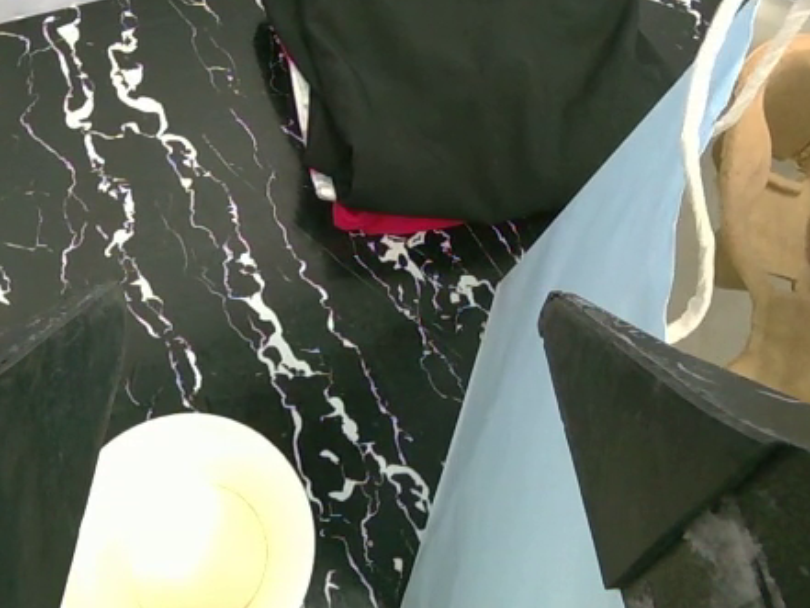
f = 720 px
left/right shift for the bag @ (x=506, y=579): 2.2 inches right
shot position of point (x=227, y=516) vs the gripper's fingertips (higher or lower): lower
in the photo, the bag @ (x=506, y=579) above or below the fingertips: below
